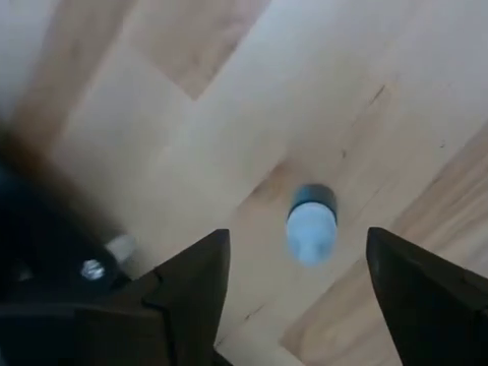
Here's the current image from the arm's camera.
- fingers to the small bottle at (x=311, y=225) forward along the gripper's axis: 1.7 cm
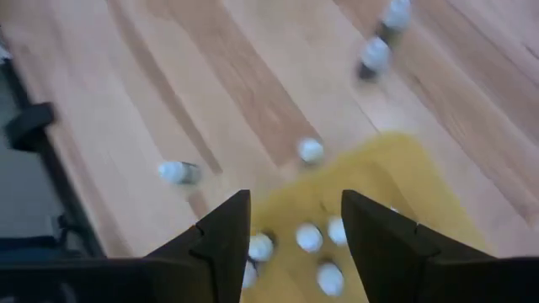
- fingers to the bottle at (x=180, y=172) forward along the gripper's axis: 10.9 cm
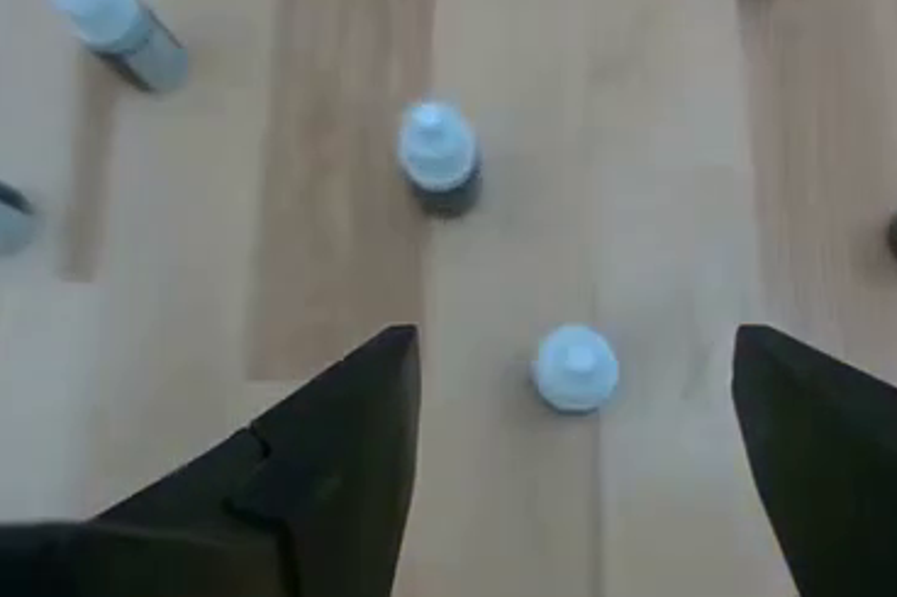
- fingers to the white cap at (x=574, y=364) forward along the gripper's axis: 6.4 cm
